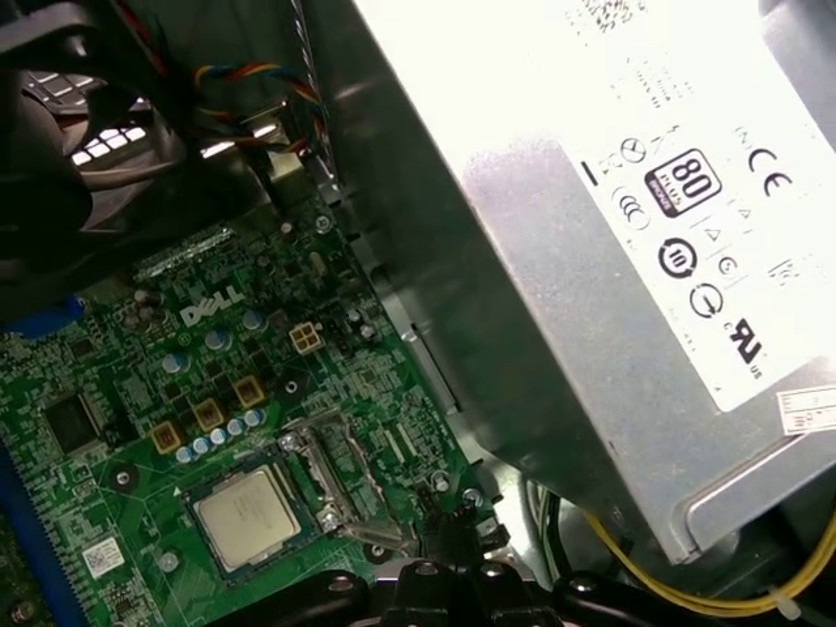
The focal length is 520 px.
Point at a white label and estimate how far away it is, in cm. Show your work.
Position in the image: (102, 558)
Edges: (88, 565), (119, 550)
Size in the image = √((119 - 88)² + (565 - 550)²) = 34 px
True size ≈ 1.3 cm
Distance = focal length × true size / size in the image = 520 × 1.3 / 34 = 19.9 cm
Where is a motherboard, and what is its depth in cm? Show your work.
Position in the image: (230, 434)
Edges: (40, 519), (405, 348)
Size in the image = √((405 - 40)² + (519 - 348)²) = 403 px
True size ≈ 15.9 cm
Distance = focal length × true size / size in the image = 520 × 15.9 / 403 = 20.5 cm
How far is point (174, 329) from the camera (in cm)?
21.5
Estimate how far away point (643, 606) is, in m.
0.09
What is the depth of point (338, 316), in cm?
22.1
